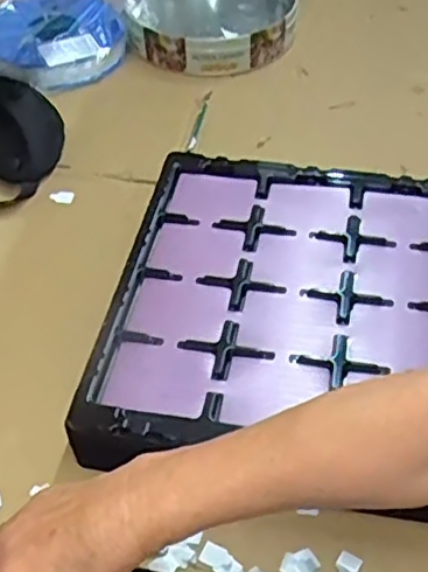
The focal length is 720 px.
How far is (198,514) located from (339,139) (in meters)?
0.647

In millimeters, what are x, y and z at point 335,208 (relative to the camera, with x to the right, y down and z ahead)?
(128, -82, 762)

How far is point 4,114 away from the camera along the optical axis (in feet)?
2.705

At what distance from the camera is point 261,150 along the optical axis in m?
0.905

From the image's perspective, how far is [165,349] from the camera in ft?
2.154

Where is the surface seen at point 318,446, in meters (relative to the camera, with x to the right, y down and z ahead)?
(0.056, 0.086, 0.380)

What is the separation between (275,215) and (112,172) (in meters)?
0.233

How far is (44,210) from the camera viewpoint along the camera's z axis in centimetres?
84.8

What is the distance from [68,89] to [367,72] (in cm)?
39.7

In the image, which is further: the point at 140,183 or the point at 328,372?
the point at 140,183

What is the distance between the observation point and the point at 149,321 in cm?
67.1

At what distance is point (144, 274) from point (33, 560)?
1.139 feet

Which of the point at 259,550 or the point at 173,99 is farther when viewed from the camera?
the point at 173,99

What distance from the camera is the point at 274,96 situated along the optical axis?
0.961 meters

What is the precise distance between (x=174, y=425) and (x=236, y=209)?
0.854 ft

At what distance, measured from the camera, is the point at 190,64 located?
0.969 meters

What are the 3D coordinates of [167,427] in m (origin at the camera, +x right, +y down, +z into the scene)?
(-0.039, 0.118, 0.599)

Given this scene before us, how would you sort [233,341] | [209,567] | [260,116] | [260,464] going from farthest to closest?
1. [260,116]
2. [233,341]
3. [209,567]
4. [260,464]

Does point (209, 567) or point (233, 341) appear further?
point (233, 341)

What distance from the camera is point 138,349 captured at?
2.142ft

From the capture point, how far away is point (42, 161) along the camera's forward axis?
2.809 ft

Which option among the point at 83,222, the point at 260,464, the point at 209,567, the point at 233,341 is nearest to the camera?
the point at 260,464

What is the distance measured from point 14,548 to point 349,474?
0.643 feet
